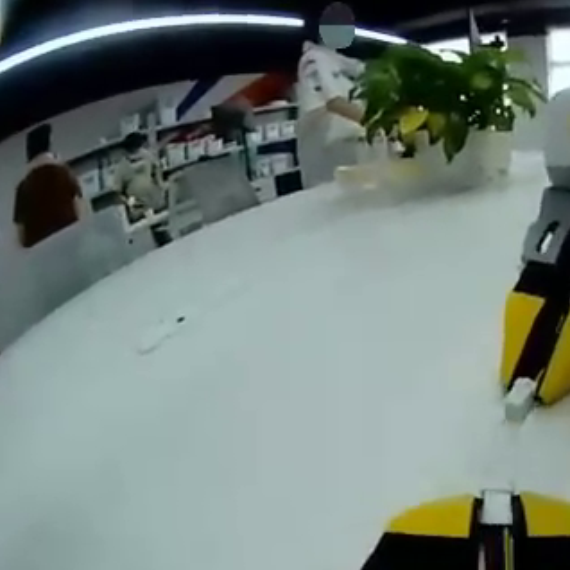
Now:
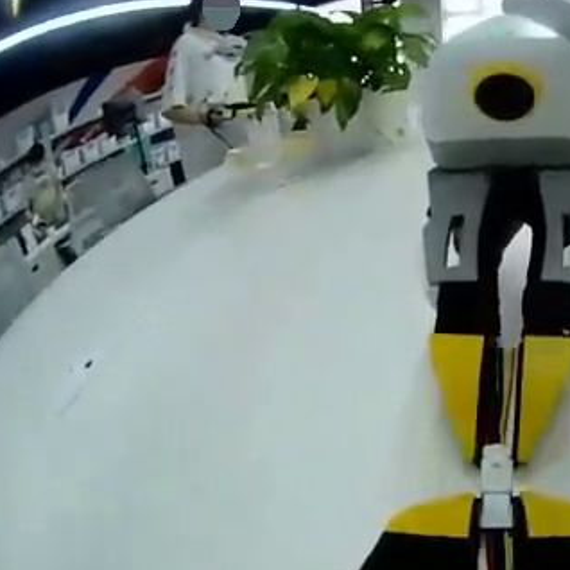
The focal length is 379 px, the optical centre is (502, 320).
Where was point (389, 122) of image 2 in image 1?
[492, 161]
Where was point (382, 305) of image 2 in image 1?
[470, 310]
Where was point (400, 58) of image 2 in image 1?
[506, 101]
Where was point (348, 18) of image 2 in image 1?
[457, 58]
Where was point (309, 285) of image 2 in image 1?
[405, 287]
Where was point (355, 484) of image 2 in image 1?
[416, 441]
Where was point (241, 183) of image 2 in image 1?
[347, 198]
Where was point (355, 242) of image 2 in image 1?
[452, 259]
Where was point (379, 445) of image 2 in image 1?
[445, 414]
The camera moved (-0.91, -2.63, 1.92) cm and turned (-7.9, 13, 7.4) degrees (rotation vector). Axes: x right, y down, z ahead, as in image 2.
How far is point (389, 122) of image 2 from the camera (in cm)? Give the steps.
Match in image 1: (492, 161)
Lens distortion: too large to triangulate
Depth: about 59.0 cm
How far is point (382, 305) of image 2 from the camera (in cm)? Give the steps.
Match in image 1: (470, 310)
Lens distortion: small
Corrected for the turn = (470, 310) rotated by (7.9, -13, -7.4) degrees = (375, 266)
Disparity in y = 266 - 305 = -39 px
Pixels from centre = 266 - 320 = -54 px
Depth = (focal length * move down - pixels from centre * move ahead) / disparity = (379 * (-2.63) - (-54) * 1.92) / (-39) = (-996.77 - (-103.68)) / (-39) = -893.09 / (-39) = 22.9 cm
